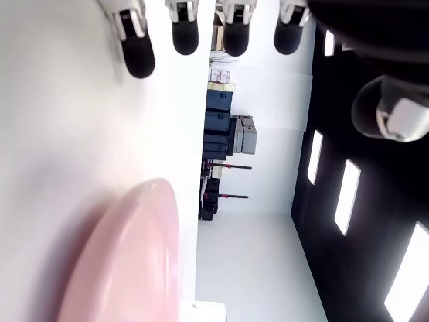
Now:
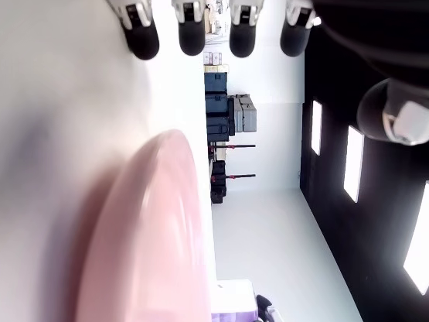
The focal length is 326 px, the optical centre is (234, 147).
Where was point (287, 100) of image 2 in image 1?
[289, 126]
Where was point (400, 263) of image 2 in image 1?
[381, 300]
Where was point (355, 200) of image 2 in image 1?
[344, 234]
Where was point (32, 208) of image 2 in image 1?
[30, 240]
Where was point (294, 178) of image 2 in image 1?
[286, 205]
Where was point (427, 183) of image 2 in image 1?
[417, 223]
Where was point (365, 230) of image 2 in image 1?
[350, 264]
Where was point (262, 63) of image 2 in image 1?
[268, 87]
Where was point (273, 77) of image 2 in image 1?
[277, 102]
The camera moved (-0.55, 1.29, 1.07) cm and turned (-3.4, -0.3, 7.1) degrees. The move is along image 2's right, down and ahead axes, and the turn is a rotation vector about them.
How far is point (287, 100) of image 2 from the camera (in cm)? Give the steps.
In image 1: (289, 126)
Lens distortion: small
Without the rotation = (289, 126) rotated by (3.4, 0.3, -7.1) degrees = (287, 100)
Disparity in x = 287 − 287 = 0 px, too small to triangulate
Depth by eye ≈ 392.3 cm
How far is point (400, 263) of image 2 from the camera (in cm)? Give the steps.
In image 1: (381, 300)
Lens distortion: too large to triangulate
Depth by eye ≈ 221.7 cm
